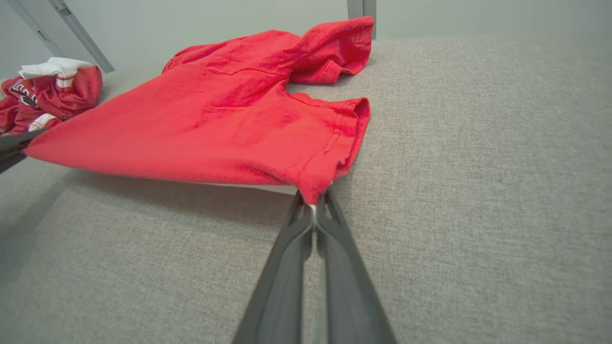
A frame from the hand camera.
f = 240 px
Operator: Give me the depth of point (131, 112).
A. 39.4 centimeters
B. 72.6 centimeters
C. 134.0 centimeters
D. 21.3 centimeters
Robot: D. 21.3 centimeters
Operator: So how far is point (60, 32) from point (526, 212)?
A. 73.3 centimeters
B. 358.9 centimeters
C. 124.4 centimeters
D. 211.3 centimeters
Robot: C. 124.4 centimeters
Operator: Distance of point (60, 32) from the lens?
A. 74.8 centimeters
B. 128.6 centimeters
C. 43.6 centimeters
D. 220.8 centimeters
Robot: A. 74.8 centimeters
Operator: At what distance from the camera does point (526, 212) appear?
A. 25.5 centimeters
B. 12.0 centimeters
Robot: B. 12.0 centimeters
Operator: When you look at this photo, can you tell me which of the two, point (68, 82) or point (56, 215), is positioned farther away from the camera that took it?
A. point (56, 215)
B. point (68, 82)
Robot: B. point (68, 82)
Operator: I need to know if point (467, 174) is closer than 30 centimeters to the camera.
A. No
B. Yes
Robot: B. Yes
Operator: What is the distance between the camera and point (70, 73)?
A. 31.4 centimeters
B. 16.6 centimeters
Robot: A. 31.4 centimeters
